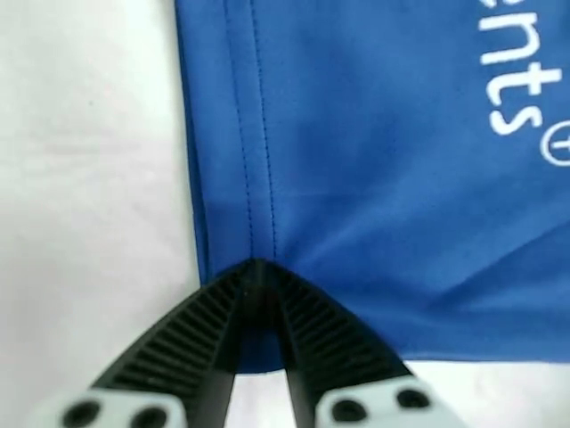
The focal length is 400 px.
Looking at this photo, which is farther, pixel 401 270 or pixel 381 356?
pixel 401 270

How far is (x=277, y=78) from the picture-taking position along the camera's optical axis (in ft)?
0.38

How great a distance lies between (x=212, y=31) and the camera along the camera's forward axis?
114mm

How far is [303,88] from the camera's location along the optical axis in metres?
0.12

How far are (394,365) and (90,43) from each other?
0.12m

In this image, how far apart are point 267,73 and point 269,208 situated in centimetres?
3.9

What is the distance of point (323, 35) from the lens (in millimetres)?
113

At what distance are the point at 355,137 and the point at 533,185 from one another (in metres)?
0.05

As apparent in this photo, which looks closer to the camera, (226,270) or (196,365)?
(196,365)

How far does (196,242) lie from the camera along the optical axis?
12.5 centimetres

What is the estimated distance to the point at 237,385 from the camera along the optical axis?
5.26 inches

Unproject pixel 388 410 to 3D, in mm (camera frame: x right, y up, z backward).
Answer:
(19, -35, -73)

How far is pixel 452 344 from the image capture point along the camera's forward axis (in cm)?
12.1

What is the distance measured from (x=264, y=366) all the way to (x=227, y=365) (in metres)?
0.03

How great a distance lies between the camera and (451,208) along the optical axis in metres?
0.12

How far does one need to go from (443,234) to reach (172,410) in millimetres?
87

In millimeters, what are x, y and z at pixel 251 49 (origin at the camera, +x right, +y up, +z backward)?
(-9, 47, -114)

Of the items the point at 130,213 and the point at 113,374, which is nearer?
the point at 113,374

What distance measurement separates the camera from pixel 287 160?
0.12 m

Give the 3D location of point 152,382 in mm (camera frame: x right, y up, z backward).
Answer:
(-26, -33, -81)

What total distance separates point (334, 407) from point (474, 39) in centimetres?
10.2
